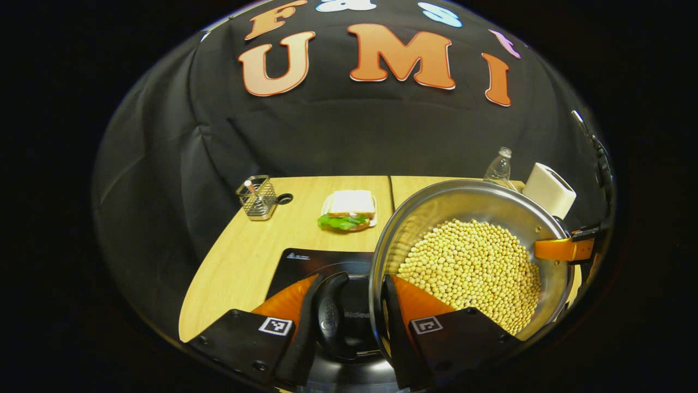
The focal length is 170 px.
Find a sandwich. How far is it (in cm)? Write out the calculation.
Location: (350, 213)
Edges: (326, 210), (375, 210)
Size in the image = 375 - 326 = 49 px
Physical size: about 11.1 cm
Distance = focal length * physical size / size in the image = 170 * 11.1 / 49 = 38.5 cm
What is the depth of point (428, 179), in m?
0.575
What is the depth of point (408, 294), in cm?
9.3
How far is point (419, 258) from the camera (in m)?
0.174
